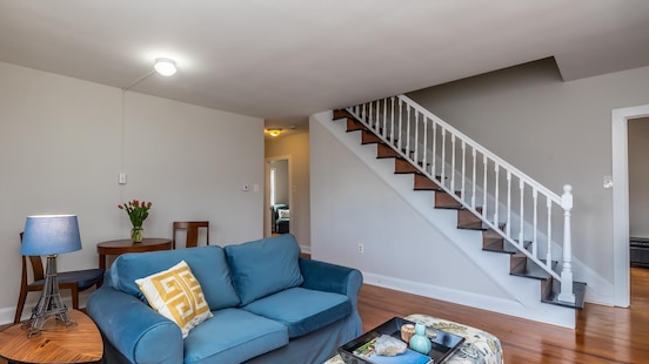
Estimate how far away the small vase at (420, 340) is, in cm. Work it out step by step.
Endpoints: (420, 322), (420, 353)
Real span ≈ 13.7 cm
Apparent span = 353 - 322 = 31 px
Focal length ≈ 340 px
Depth = focal length · real span / apparent span = 340 · 13.7 / 31 = 150.3 cm
